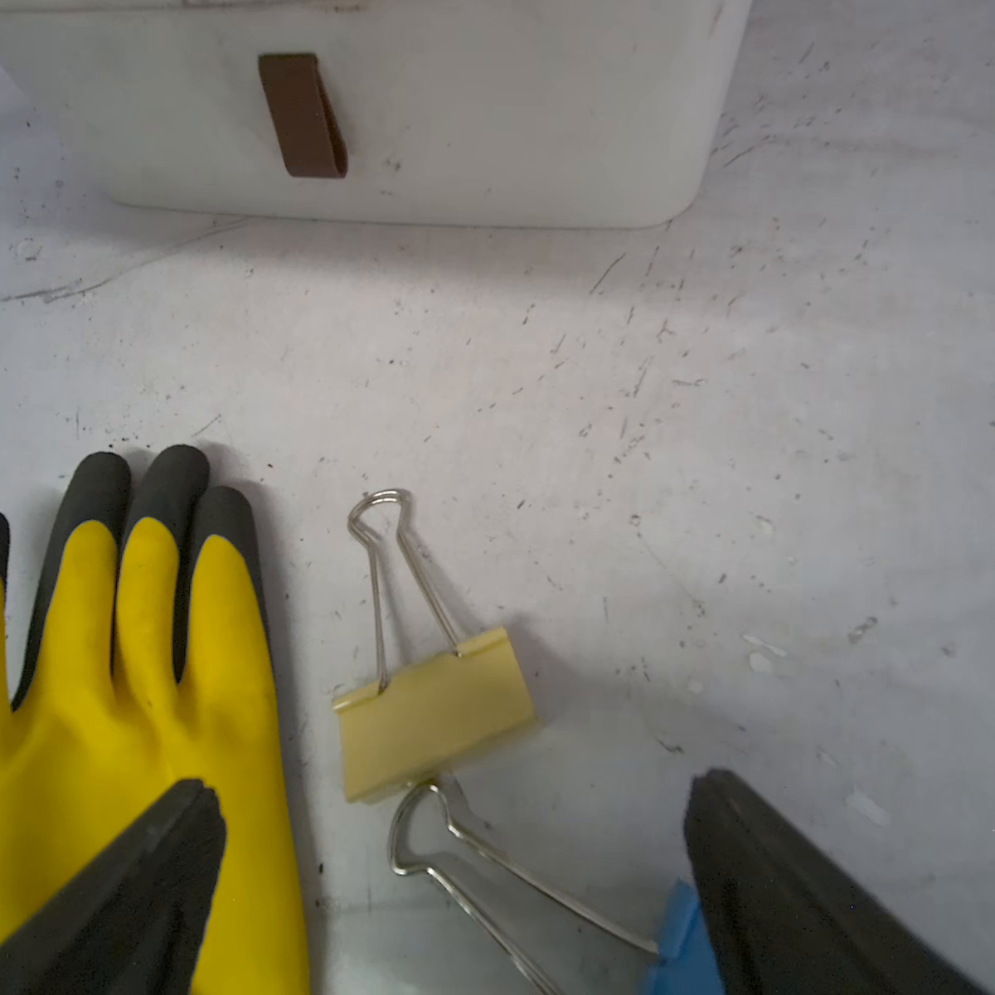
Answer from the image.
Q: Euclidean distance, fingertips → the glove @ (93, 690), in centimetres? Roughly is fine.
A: 11
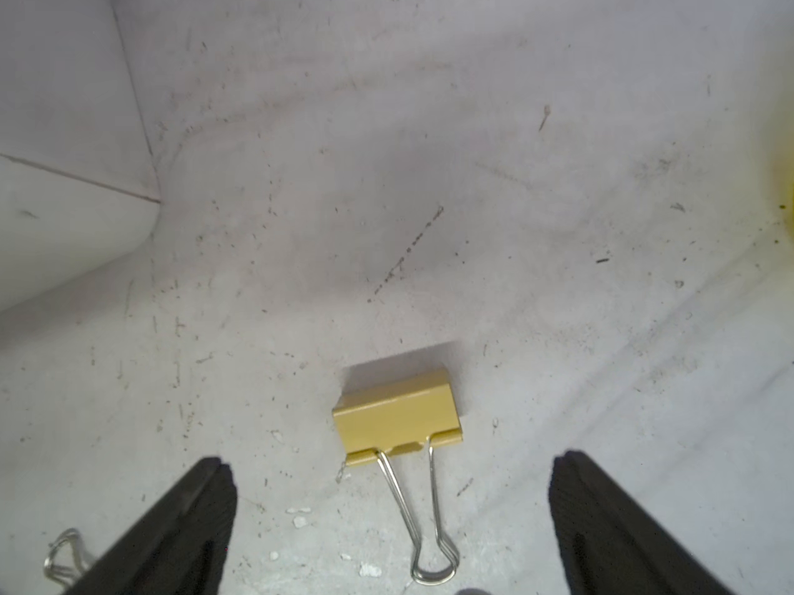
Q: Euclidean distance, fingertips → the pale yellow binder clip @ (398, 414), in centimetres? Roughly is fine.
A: 9
